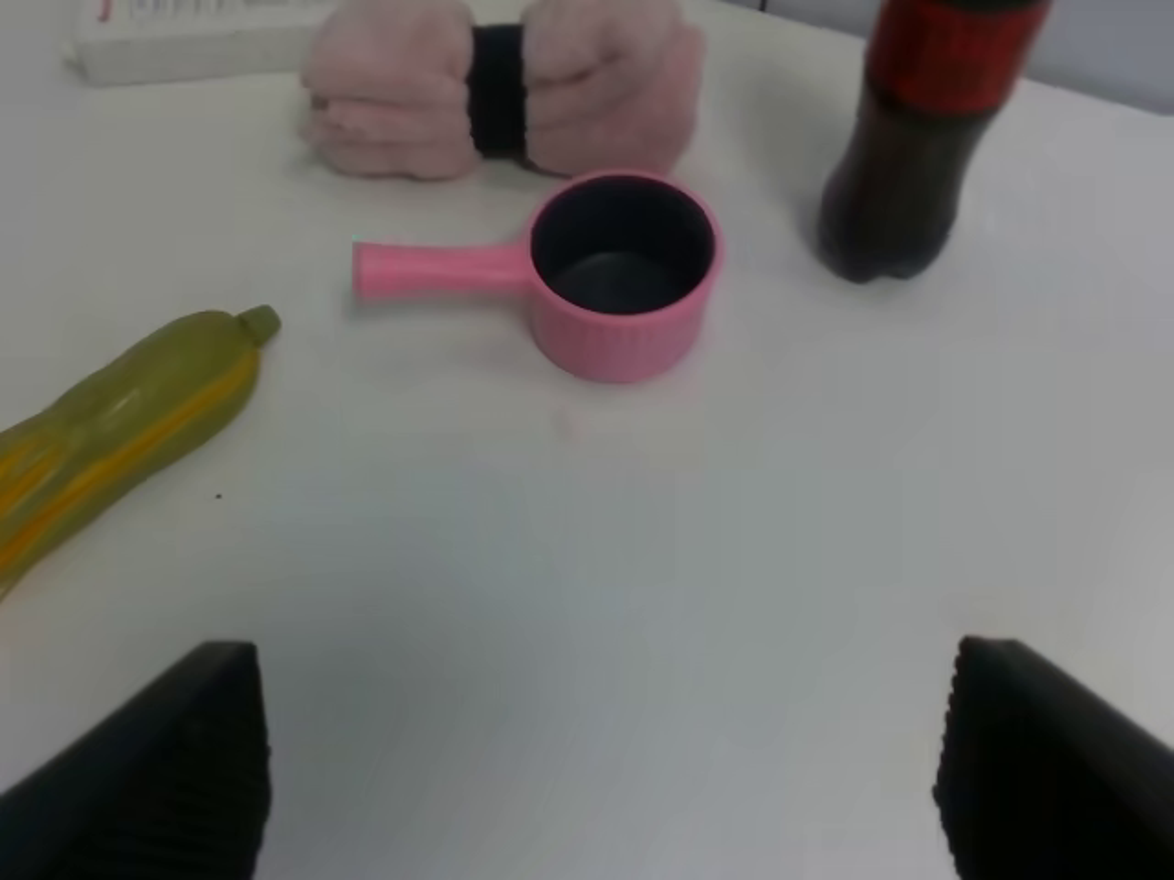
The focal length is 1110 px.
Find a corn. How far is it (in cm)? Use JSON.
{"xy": [120, 442], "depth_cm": 45.0}
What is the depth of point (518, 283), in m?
0.482
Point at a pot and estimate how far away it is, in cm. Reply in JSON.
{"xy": [622, 275], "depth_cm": 54.5}
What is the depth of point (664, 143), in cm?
54.8
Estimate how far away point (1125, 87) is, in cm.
63.0
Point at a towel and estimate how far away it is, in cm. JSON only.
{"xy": [597, 83], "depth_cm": 51.9}
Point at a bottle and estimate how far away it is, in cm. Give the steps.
Location: (925, 138)
Edges: (861, 101), (972, 150)
Size in pixels = sqrt((972 - 861)**2 + (150 - 101)**2) = 121 px
Actual size ~ 5.2 cm
Distance from the camera = focal length * actual size / size in pixels = 1110 * 5.2 / 121 = 47.7 cm
